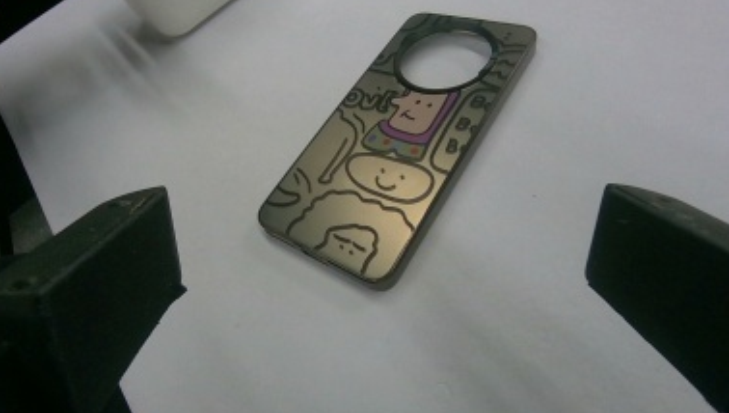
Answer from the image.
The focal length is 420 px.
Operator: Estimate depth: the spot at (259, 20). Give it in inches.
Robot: 13 inches
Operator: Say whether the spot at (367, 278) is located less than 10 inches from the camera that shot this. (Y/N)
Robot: Y
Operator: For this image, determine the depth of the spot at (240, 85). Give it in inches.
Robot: 11 inches
